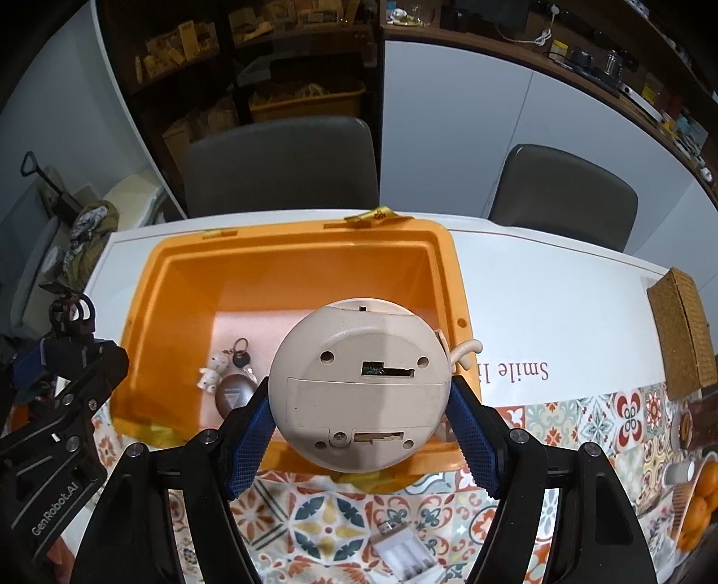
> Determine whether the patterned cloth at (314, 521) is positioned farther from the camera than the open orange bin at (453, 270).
yep
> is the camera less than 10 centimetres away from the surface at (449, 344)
nope
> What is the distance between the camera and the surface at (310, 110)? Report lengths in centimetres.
approx. 68.7 centimetres
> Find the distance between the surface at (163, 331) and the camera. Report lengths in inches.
approx. 9.0 inches
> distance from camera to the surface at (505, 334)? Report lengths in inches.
approx. 13.2 inches
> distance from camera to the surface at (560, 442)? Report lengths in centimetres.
approx. 26.5 centimetres
